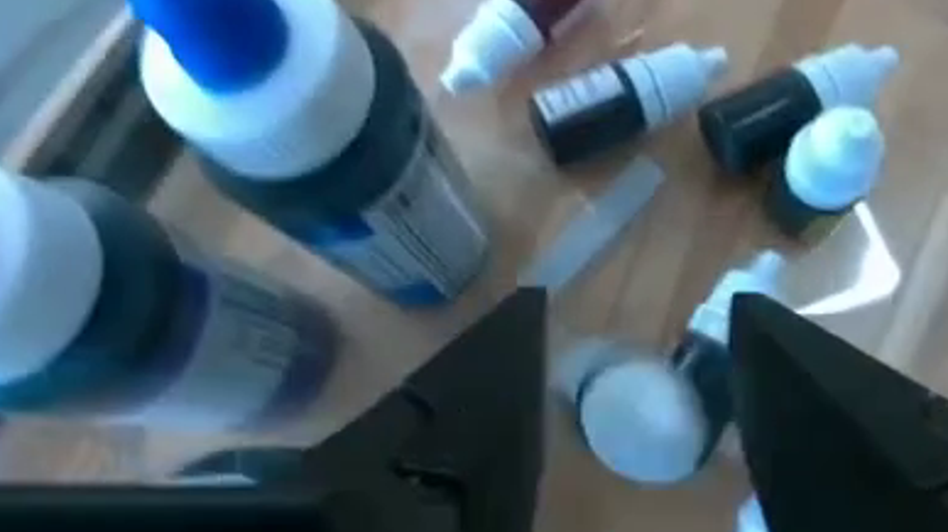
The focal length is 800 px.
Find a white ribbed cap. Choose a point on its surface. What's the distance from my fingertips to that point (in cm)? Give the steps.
Where the fingertips would meet: at (654, 332), depth: about 11.0 cm
White ribbed cap: at (846, 72), depth: about 17.3 cm
Forward = object depth - fingertip depth = 17.3 - 11.0 = 6.3 cm
Right of the fingertips: about 4.8 cm
Down from the fingertips: about -4.5 cm
Distance = sqrt(forward^2 + right^2 + down^2) = sqrt(6.3^2 + 4.8^2 + (-4.5)^2) = 9.1 cm
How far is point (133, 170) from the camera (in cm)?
19.4
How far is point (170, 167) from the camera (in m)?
0.197
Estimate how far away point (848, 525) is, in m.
0.072
